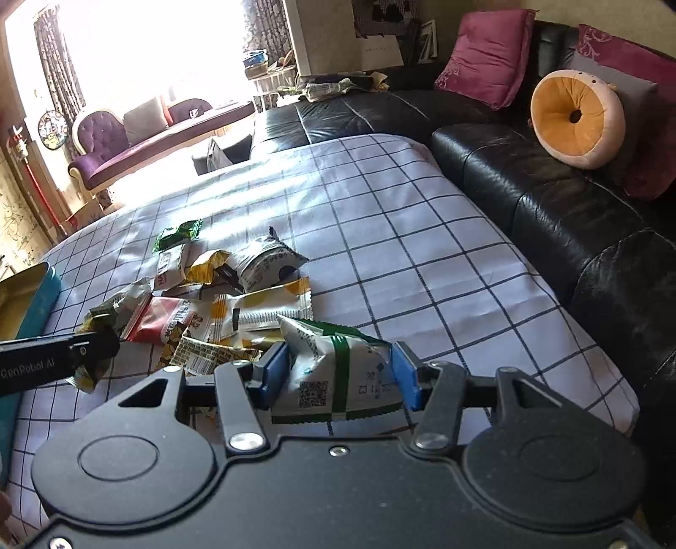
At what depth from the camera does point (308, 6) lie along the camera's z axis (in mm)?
1426

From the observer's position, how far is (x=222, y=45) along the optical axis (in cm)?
204.2

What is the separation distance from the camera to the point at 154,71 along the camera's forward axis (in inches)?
78.68

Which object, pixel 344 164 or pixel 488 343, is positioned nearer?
pixel 488 343

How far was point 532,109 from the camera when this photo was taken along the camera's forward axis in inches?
31.91

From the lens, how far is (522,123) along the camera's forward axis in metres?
1.072

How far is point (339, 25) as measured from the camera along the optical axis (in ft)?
5.105

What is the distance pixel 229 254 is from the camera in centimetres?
23.6

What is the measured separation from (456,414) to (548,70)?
168.3 cm

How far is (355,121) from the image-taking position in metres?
1.195

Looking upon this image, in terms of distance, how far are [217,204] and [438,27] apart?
2225 millimetres

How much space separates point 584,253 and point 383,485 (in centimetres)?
70.3

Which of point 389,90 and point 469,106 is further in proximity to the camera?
point 389,90

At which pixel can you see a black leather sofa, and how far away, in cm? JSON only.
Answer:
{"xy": [549, 203], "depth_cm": 63.6}

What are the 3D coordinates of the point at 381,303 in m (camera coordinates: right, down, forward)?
(0.024, 0.017, 0.195)

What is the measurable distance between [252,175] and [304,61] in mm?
1844

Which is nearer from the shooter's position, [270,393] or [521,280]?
[270,393]

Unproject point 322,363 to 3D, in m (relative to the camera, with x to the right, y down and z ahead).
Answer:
(-0.007, 0.032, 0.113)
